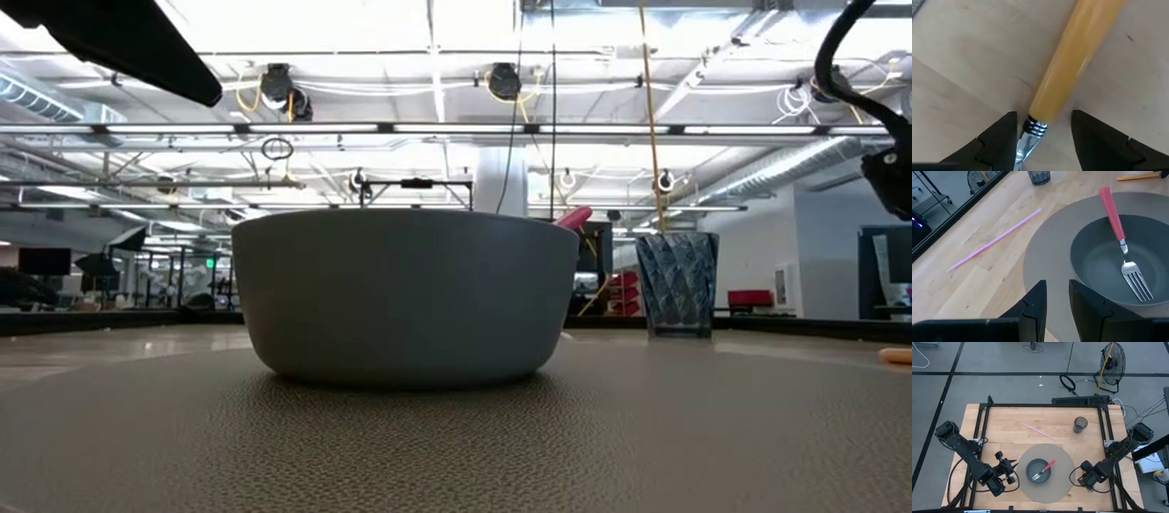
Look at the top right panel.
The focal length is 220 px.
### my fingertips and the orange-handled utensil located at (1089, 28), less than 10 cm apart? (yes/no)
yes

